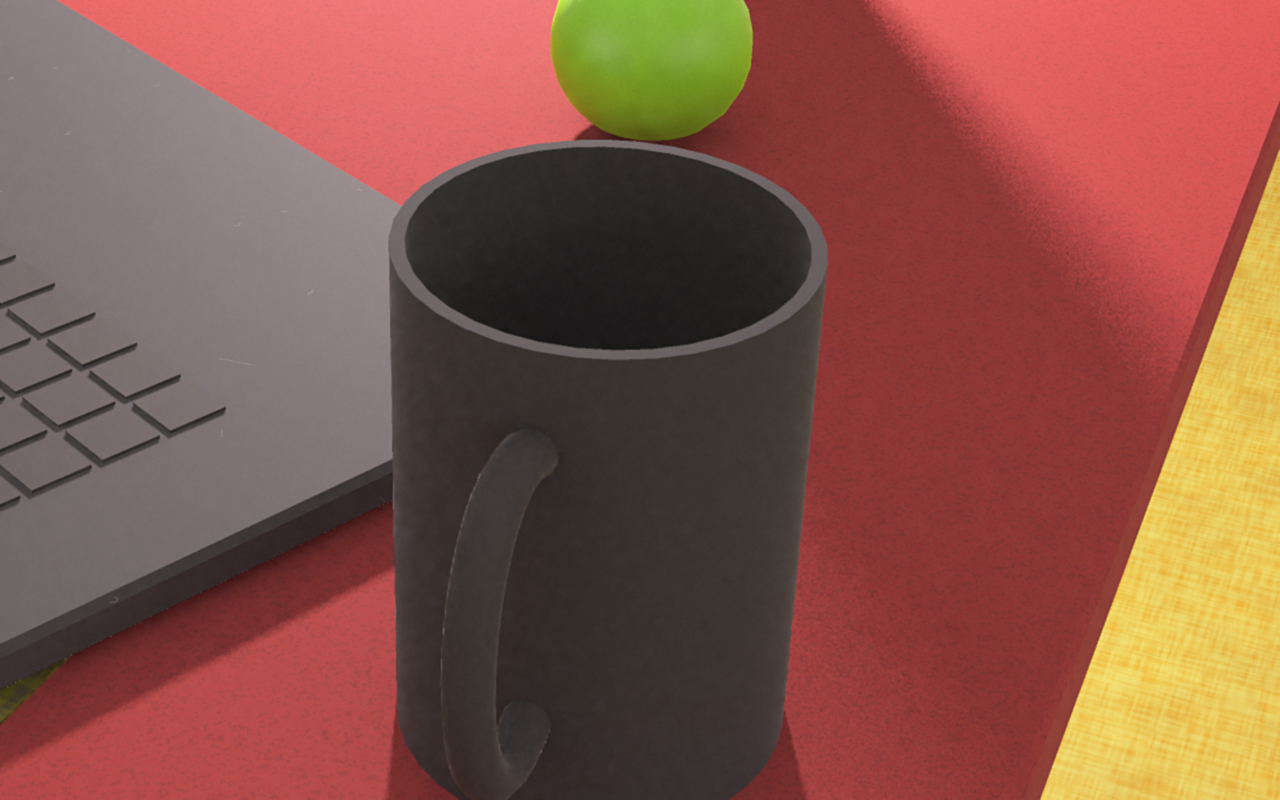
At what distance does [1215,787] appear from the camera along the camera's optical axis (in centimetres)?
141.6

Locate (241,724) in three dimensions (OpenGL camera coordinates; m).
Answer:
(-0.084, -0.069, -0.512)

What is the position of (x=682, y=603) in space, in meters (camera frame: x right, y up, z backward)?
(0.008, -0.039, -0.459)

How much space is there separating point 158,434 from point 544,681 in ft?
0.499

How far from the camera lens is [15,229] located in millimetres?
655

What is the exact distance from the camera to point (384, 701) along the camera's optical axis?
0.520 m

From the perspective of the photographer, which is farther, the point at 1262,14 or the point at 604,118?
the point at 1262,14

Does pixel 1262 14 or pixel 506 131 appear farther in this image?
pixel 1262 14

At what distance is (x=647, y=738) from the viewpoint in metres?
0.476

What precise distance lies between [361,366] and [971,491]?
0.508 ft

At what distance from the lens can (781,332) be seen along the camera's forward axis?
43.9cm

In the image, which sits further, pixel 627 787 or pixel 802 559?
pixel 802 559

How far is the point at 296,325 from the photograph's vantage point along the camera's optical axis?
621 mm

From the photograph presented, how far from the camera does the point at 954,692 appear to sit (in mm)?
530

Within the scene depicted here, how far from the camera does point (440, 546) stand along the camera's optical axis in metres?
0.464

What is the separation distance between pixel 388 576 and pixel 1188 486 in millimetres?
1199

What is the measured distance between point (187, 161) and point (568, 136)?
0.120m
